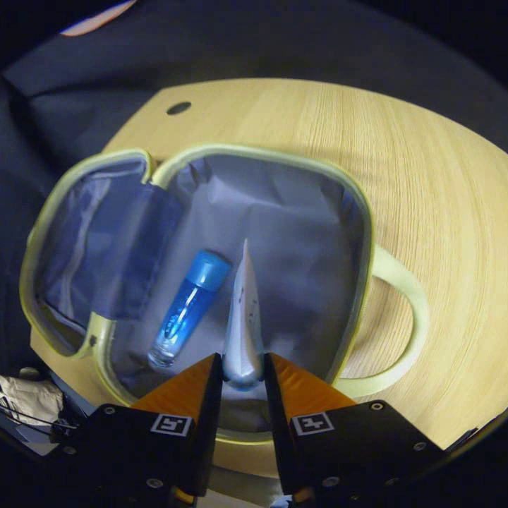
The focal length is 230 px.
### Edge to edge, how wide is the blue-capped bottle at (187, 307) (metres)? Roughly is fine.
Around 0.03 m across.

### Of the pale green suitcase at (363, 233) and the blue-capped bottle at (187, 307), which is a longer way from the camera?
Looks like the blue-capped bottle.

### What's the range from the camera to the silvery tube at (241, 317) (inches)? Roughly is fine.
Roughly 5 in.

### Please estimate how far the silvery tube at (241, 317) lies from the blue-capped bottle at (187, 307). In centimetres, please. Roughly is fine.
About 9 cm apart.

